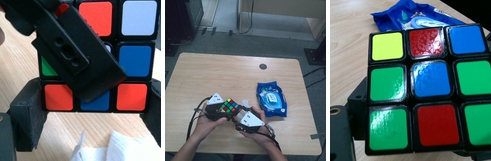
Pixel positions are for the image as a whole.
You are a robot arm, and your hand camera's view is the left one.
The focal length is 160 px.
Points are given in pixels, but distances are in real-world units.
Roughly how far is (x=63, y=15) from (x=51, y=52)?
1.7cm

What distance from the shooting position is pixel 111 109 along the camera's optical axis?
106 millimetres

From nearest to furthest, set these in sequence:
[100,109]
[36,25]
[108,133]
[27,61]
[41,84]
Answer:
[36,25] → [41,84] → [100,109] → [108,133] → [27,61]

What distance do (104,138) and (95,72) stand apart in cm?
14.2

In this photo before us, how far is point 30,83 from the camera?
9.0 centimetres

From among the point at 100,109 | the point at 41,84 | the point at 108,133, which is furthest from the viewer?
the point at 108,133

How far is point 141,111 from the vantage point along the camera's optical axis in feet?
0.293

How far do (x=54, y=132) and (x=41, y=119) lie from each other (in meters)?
0.101

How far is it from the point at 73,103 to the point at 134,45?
5.2cm

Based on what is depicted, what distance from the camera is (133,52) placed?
7.9 centimetres

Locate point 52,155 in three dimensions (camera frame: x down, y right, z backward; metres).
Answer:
(0.074, -0.028, -0.160)

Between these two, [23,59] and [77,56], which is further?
[23,59]

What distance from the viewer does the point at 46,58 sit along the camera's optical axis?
7.5 cm

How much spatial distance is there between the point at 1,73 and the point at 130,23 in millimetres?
205

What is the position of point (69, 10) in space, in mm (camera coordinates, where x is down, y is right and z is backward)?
(-29, -4, -66)

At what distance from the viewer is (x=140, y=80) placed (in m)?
0.084

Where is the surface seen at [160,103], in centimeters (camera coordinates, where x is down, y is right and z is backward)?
(1.1, 3.8, -7.8)

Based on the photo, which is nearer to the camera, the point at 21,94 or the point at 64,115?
the point at 21,94

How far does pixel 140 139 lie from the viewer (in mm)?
207

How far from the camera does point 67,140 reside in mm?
177

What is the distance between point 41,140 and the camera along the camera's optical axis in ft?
0.554
